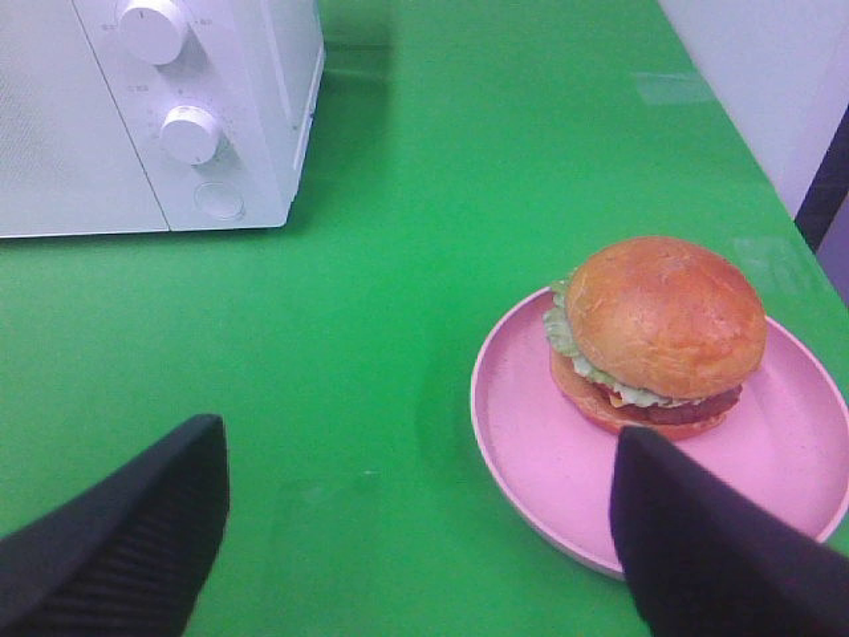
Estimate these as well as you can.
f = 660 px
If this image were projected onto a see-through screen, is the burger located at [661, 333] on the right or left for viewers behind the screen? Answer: Left
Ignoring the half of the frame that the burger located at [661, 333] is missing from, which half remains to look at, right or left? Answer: Right
